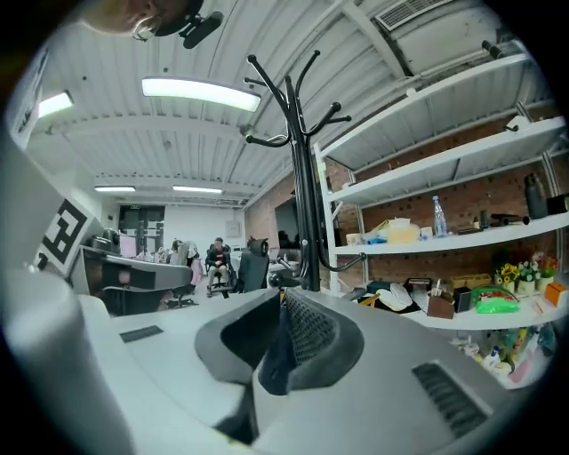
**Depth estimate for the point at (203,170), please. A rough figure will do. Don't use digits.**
two hundred seventy-four centimetres

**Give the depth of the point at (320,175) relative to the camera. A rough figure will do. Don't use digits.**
one hundred ten centimetres

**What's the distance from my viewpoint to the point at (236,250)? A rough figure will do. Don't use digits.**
four hundred sixty centimetres

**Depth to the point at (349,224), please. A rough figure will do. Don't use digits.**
one hundred fifty-four centimetres

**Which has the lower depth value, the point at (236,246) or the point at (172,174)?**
the point at (172,174)

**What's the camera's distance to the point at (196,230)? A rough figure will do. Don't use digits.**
four hundred five centimetres

